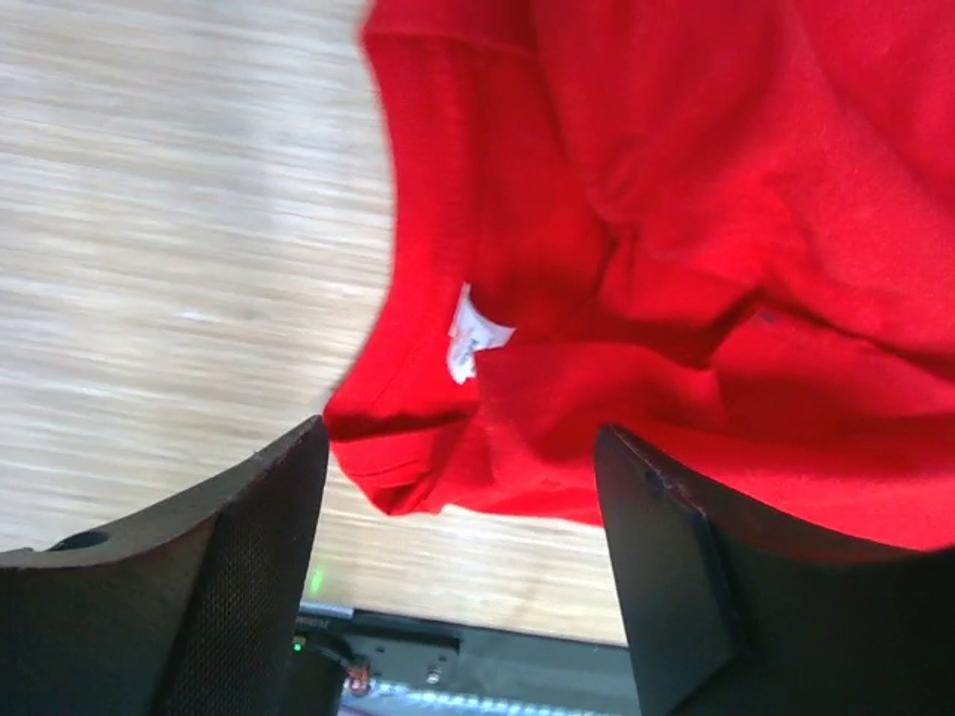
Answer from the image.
On the screen, to get to the white neck label located at (472, 334), which vertical direction does the red t-shirt located at (697, 194) need to take?

down

Horizontally, relative to the white neck label located at (472, 334), is the red t-shirt located at (697, 194) left or right in the picture?

right

